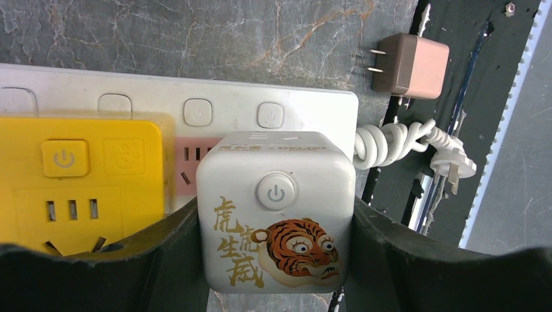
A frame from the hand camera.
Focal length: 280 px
As the crow flies, the small brown wall charger at [411, 65] to the long white power strip at [228, 114] is 5.2 in.
The distance of the white cube-shaped plug adapter at [277, 208] from the yellow cube adapter at [77, 182] is about 2.7 in.
The breadth of the small brown wall charger at [411, 65] is about 2.0 in.
The yellow cube adapter at [77, 182] is at a depth of 3.7 in.
